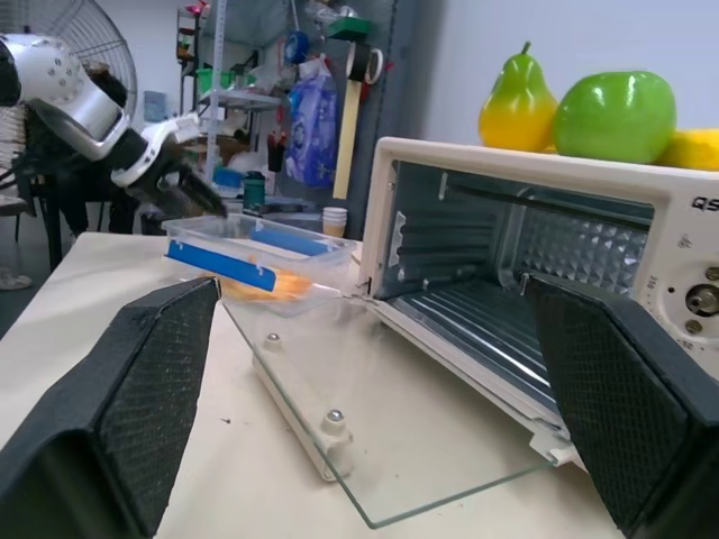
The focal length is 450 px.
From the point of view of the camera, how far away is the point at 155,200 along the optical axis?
0.52 m

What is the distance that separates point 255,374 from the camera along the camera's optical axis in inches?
15.35

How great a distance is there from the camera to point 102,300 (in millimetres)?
462

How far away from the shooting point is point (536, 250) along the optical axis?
0.50 metres

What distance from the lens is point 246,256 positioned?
0.44 meters

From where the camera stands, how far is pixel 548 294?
9.1cm

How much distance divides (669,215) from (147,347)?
0.27 metres

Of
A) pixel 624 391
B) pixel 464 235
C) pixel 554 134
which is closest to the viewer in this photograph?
pixel 624 391

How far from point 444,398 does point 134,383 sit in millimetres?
333

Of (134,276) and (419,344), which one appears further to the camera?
(134,276)

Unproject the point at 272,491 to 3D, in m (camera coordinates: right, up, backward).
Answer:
(-0.047, -0.129, -0.255)

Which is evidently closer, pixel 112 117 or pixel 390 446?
pixel 390 446

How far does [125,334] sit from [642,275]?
10.52 inches

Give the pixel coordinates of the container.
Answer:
[252, 252]

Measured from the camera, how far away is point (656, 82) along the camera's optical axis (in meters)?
0.32

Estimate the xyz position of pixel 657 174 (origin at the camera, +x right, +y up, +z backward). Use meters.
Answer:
(0.165, 0.051, -0.238)

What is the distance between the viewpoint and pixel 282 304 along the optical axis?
1.583 ft
